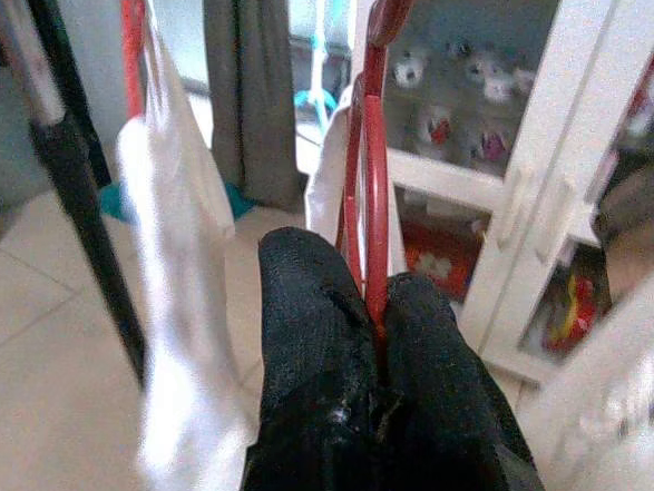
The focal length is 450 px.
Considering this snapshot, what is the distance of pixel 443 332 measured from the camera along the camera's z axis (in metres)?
0.071

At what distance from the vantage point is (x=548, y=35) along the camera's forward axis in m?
0.619

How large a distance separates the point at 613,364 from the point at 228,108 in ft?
3.650

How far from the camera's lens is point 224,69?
1142 mm

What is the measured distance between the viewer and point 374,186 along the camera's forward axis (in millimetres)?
86

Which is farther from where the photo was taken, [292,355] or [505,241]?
[505,241]

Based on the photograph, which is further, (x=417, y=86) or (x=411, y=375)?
(x=417, y=86)

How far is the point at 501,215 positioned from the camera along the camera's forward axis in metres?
0.768

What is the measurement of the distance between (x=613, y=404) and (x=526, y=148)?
1.670 ft

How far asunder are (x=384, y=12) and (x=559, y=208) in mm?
724

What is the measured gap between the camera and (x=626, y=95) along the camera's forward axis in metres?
0.605

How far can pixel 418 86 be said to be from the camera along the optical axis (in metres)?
0.805

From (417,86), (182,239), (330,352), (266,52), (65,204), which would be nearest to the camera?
(330,352)

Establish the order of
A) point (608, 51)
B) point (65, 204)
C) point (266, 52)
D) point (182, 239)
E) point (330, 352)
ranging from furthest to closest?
point (266, 52), point (608, 51), point (65, 204), point (182, 239), point (330, 352)

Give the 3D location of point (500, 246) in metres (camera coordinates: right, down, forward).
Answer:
(0.305, 0.002, 0.794)

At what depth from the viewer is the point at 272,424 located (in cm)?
5.8

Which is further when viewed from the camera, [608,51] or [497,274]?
[497,274]

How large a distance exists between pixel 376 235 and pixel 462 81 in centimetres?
78.4

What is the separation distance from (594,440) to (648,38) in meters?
0.521

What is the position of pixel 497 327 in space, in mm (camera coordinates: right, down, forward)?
(334, 163, 889)

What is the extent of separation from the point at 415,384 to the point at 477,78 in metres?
0.802

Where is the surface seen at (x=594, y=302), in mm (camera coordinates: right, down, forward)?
(492, 105, 829)

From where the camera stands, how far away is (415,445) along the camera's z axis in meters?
0.059
